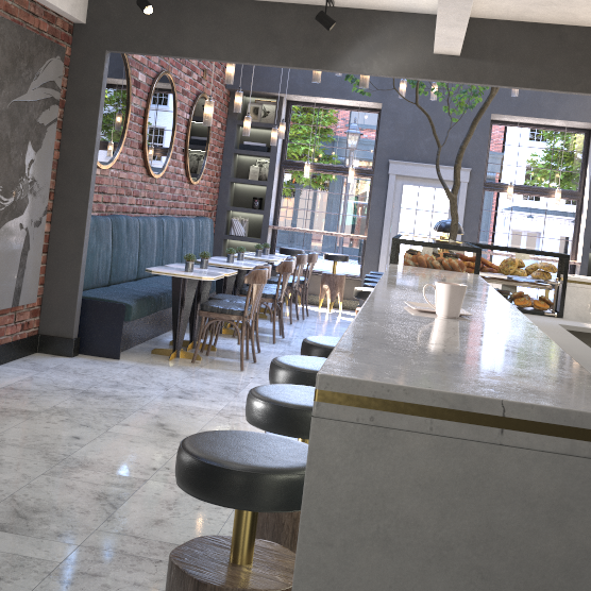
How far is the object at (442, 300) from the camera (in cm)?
275.5
